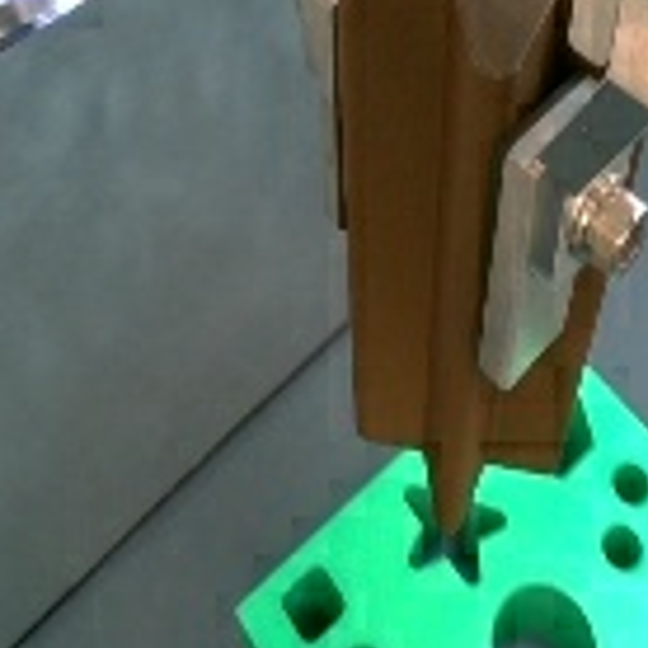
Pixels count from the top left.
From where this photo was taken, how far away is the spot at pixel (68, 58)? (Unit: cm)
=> approx. 42.7 centimetres
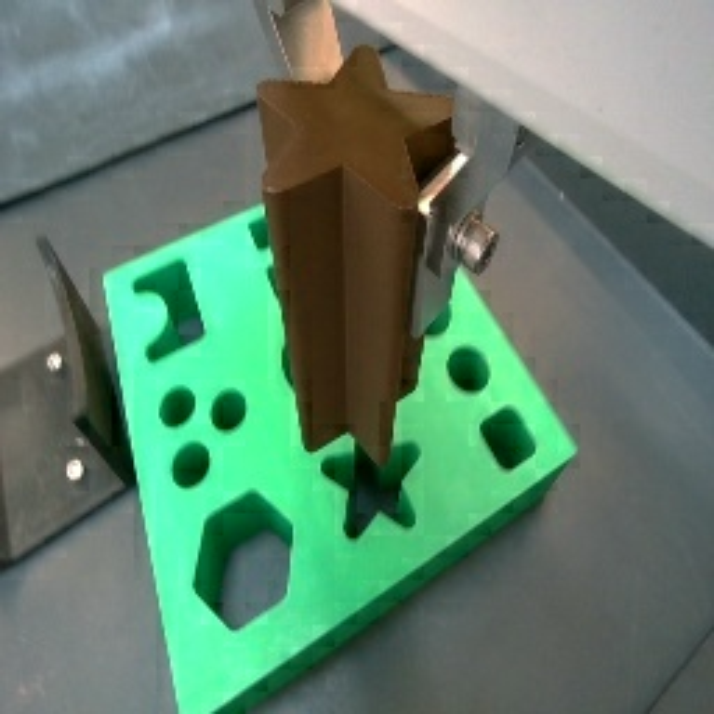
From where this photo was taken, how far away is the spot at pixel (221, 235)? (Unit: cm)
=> approx. 32.4 centimetres
